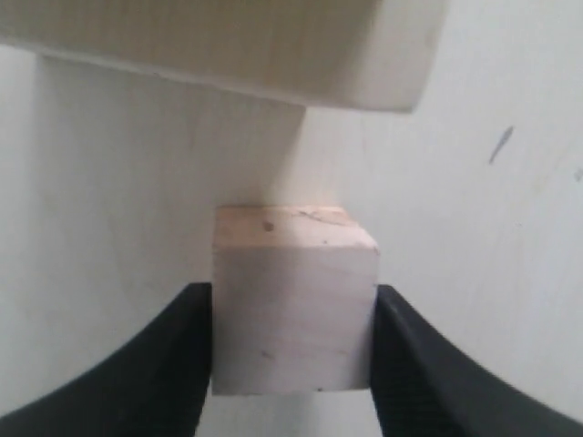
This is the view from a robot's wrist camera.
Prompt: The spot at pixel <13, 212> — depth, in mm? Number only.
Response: 129

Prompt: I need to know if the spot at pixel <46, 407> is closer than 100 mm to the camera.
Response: Yes.

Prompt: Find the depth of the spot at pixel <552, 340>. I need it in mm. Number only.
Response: 167

